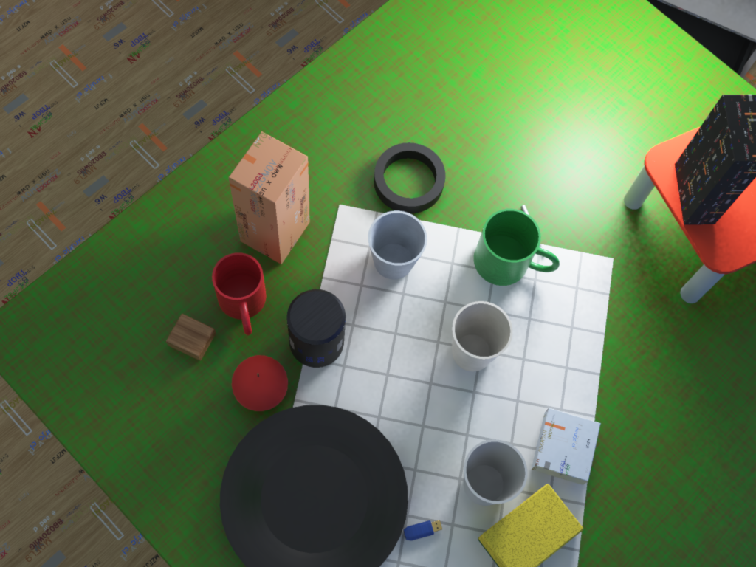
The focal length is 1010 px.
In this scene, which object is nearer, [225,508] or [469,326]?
[225,508]

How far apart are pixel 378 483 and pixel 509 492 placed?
16.8cm

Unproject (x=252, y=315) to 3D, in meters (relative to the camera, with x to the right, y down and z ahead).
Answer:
(-0.171, 0.044, 1.377)

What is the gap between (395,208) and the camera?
1.443 meters

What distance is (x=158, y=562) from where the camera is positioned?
6.324ft

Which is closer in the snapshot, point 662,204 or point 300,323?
point 300,323

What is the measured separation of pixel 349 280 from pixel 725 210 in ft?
1.651

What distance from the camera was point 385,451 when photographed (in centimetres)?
130.6

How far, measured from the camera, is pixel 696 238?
51.69 inches

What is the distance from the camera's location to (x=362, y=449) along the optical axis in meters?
1.312

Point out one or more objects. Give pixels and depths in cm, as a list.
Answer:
- cup [494,472]: 131.6 cm
- box [271,196]: 122.9 cm

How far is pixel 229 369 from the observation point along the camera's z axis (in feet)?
4.439

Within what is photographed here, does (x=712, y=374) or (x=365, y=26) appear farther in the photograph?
(x=365, y=26)

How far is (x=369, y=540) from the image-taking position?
127.1cm

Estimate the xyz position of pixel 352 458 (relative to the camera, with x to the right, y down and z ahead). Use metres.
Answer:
(-0.033, 0.227, 1.312)

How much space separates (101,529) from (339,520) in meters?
0.836

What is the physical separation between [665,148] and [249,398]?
0.644 meters

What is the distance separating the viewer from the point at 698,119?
153.0cm
